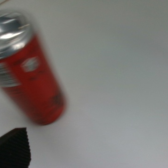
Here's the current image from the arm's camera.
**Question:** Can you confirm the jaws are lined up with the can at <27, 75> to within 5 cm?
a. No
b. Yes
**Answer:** a.

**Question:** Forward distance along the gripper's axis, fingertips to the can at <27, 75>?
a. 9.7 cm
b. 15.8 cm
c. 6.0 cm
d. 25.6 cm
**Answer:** a.

